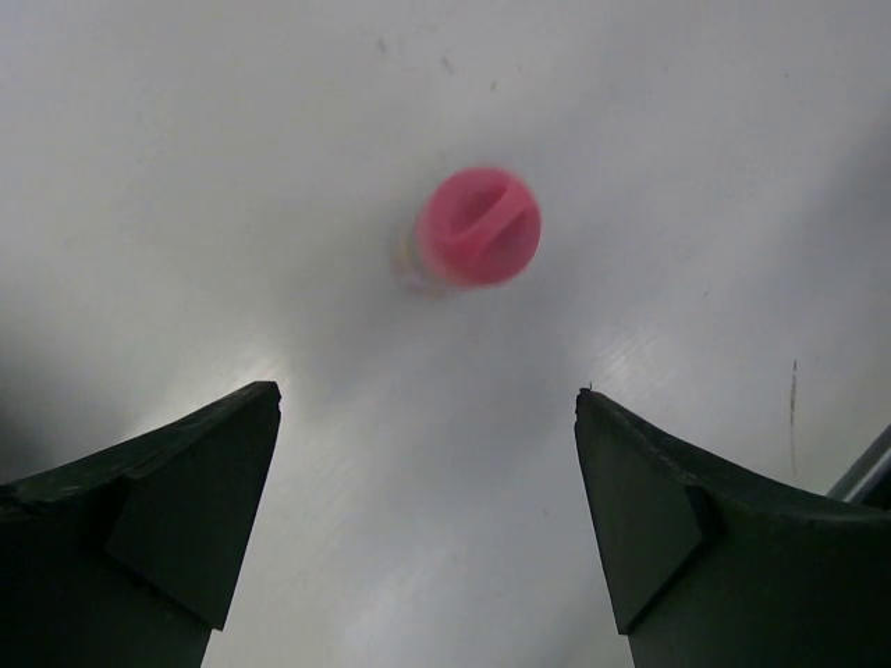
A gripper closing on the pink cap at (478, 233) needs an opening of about 4.3 cm.
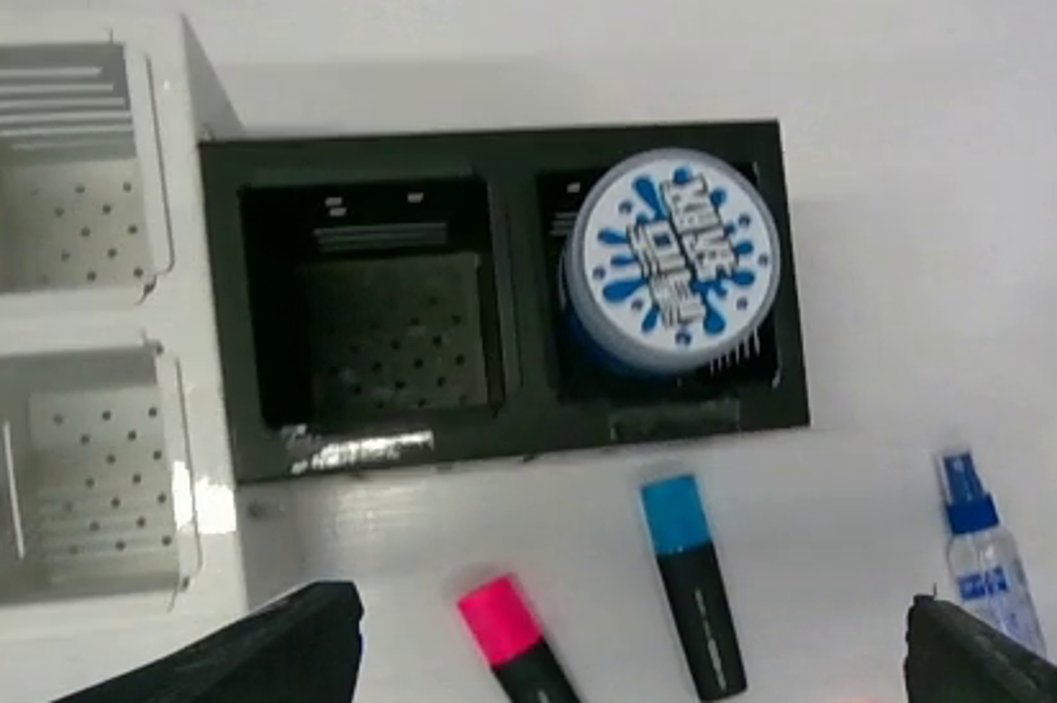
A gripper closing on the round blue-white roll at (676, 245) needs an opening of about 6.5 cm.
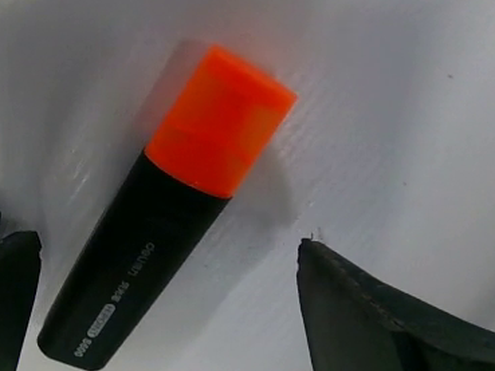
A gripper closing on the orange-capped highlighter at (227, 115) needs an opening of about 2.5 cm.
